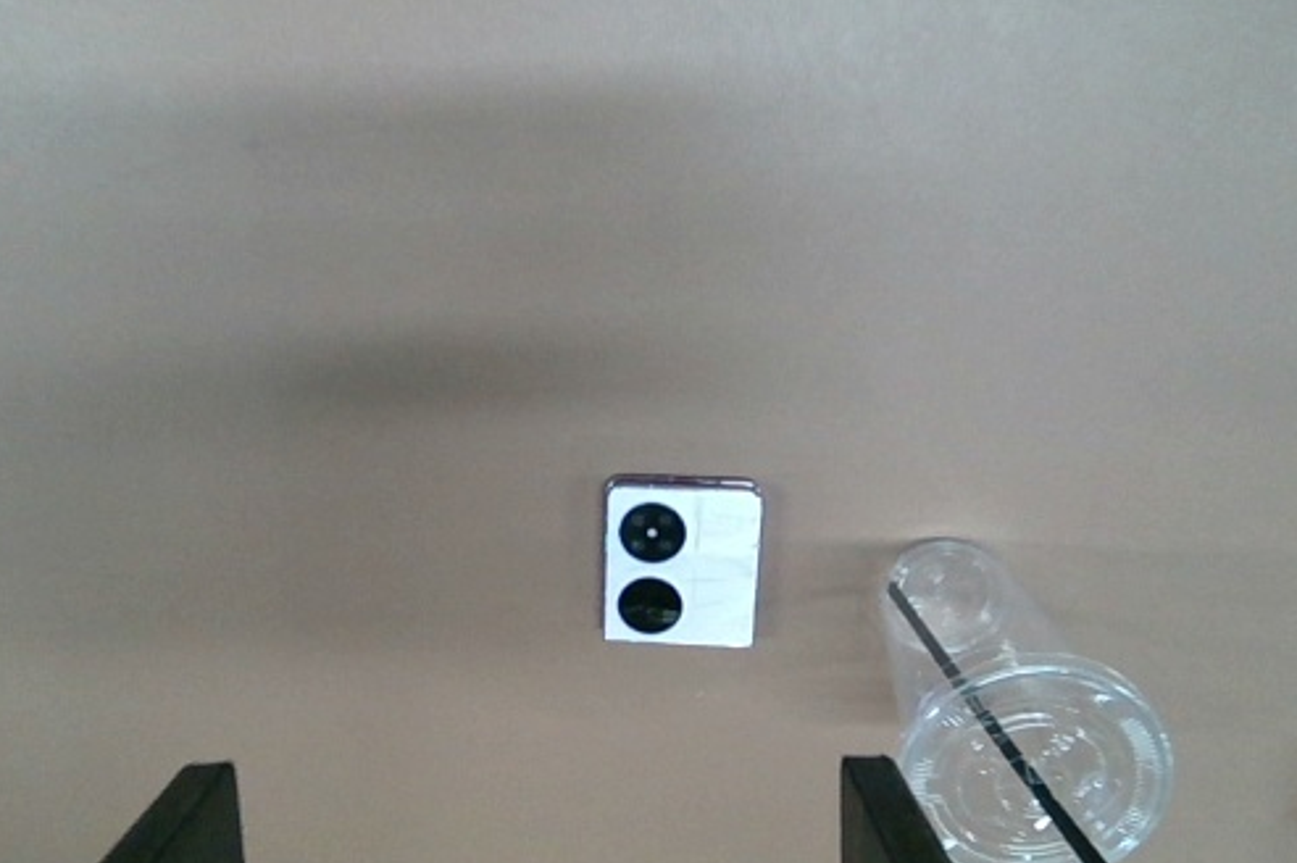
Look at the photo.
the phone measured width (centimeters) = 7.5
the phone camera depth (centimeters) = 49.0
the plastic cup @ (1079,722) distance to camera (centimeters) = 37.2
